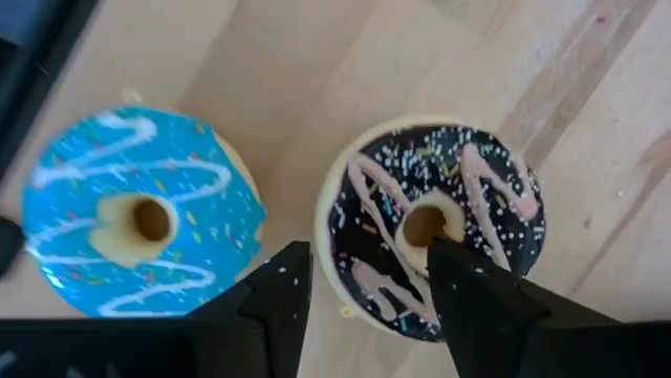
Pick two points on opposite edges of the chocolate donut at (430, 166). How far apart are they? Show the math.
Actual span ≈ 7.7 cm
Opposite edges: (336, 289), (511, 152)
Span in pixels = √((511 - 336)² + (289 - 152)²) = 222 px
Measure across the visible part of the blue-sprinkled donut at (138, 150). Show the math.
Actual span ≈ 7.7 cm
Opposite edges: (43, 272), (231, 157)
Span in pixels = √((231 - 43)² + (272 - 157)²) = 220 px
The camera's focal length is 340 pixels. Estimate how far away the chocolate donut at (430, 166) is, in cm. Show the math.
Distance = focal length · actual span / span in pixels = 340 · 7.7 / 222 = 11.8 cm
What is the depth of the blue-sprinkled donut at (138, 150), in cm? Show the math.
Distance = focal length · actual span / span in pixels = 340 · 7.7 / 220 = 11.9 cm
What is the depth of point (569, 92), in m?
0.14
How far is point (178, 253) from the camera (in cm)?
11.6
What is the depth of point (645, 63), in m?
0.14
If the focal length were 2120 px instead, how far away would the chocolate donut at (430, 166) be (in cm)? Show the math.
Distance = focal length · actual span / span in pixels = 2120 · 7.7 / 222 = 73.5 cm
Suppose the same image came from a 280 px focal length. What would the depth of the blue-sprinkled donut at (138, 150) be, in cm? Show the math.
Distance = focal length · actual span / span in pixels = 280 · 7.7 / 220 = 9.8 cm
